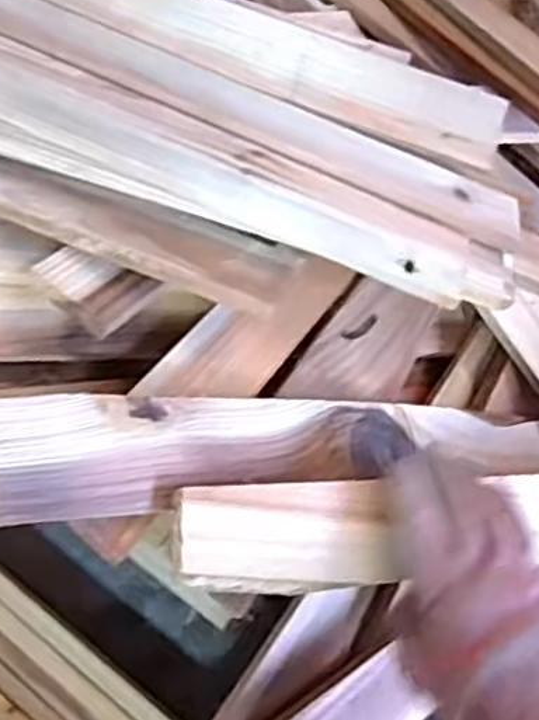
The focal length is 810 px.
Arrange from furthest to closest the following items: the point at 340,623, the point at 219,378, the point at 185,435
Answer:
the point at 340,623 > the point at 219,378 > the point at 185,435

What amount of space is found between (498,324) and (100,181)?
13.64 inches

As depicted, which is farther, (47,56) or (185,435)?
(47,56)

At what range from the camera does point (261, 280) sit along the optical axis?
0.513 m

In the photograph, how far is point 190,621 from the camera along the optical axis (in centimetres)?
67.3

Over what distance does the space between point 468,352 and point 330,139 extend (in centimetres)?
23.5

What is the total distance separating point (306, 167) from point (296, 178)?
15mm

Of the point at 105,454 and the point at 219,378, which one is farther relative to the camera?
the point at 219,378

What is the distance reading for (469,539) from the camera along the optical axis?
48.3 centimetres

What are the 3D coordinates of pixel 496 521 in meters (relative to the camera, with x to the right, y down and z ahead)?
(0.138, 0.098, 0.500)

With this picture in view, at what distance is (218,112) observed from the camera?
55.8cm

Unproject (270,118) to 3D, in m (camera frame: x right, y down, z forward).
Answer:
(0.000, -0.175, 0.573)

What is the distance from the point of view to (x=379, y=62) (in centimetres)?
61.2

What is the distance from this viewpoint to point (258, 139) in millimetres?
554

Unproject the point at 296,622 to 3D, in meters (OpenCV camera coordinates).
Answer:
(0.019, 0.182, 0.582)

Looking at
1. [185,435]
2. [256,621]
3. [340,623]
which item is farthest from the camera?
[256,621]

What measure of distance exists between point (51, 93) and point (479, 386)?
1.339ft

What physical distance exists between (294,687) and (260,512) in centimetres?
16.9

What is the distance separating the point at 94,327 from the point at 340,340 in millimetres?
188

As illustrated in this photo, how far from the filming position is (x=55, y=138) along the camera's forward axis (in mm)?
514

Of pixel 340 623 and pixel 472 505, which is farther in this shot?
pixel 340 623

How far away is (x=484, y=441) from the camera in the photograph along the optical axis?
2.042ft

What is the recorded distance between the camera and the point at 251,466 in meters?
0.493
